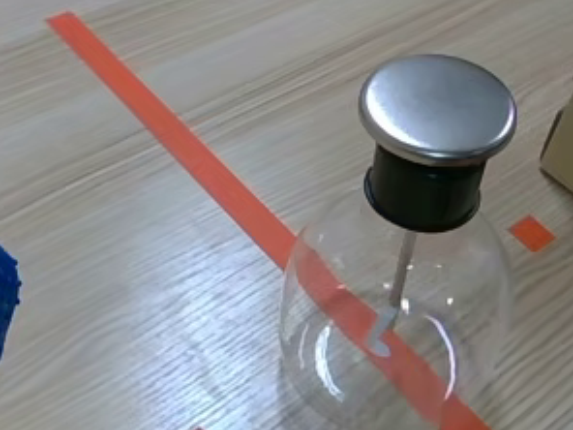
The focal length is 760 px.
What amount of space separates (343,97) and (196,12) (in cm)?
13.2

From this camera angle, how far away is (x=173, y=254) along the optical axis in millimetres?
391

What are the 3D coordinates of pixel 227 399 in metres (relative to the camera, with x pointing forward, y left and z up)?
(0.339, 0.027, -0.083)

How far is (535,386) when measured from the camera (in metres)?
0.35

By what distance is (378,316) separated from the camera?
0.28 meters

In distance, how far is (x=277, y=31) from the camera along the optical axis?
1.720 ft

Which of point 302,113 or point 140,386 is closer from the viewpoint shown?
point 140,386

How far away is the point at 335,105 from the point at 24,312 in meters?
0.23

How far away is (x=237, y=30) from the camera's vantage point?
52.4cm

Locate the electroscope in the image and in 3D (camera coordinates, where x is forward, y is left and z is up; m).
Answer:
[407,241], at (0.263, -0.041, -0.009)

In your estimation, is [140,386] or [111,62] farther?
[111,62]

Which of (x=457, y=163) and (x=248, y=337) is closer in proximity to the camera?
(x=457, y=163)

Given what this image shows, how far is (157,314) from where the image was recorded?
36.7 cm

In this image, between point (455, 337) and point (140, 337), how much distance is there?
14.9cm

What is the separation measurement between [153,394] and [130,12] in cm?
29.9

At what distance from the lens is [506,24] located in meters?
0.55

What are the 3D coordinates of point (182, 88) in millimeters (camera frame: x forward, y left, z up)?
(479, 66, 80)

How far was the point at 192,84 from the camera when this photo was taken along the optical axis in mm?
483
